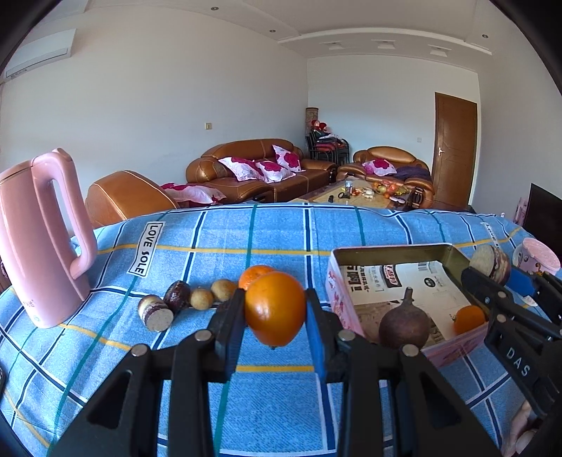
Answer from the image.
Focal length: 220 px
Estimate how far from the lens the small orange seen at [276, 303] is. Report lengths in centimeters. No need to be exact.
Depth: 10 cm.
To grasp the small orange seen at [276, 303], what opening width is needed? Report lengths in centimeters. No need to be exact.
That'd be about 3 cm.
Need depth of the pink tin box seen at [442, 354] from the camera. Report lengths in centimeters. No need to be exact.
Roughly 12 cm from the viewpoint.
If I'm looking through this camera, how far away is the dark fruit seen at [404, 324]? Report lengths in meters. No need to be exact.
It's about 0.14 m away.
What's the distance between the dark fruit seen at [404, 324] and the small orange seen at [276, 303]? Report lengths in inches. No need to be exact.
My estimate is 5 in.
